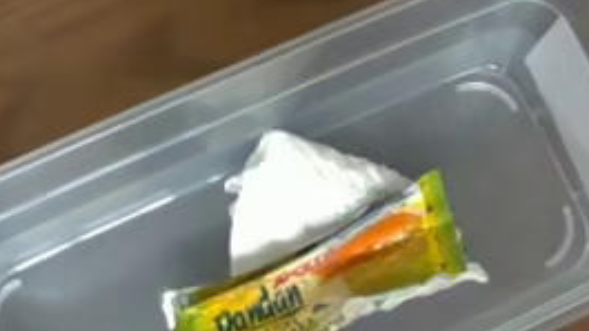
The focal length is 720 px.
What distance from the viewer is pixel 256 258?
315 mm

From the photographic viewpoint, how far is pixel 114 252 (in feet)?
1.165

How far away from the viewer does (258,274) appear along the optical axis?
1.019ft

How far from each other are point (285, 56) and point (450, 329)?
15.1 cm

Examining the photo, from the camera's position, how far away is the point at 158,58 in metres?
0.382

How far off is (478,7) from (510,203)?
9.6 cm

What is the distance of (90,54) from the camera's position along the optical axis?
15.10 inches

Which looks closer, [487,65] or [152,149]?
[152,149]

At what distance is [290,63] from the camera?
0.321 meters

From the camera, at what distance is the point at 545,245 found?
1.147 ft

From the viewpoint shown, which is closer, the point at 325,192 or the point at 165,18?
the point at 325,192

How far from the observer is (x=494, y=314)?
1.125 ft

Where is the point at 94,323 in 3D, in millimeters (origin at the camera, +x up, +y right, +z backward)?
(-77, -97, -348)

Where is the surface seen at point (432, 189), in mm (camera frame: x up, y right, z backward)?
(-11, 61, -317)

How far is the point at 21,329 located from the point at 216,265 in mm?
100

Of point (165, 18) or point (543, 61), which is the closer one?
point (543, 61)

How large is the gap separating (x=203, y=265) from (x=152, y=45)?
0.118m

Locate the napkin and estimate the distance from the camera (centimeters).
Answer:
(298, 187), 31.3 centimeters
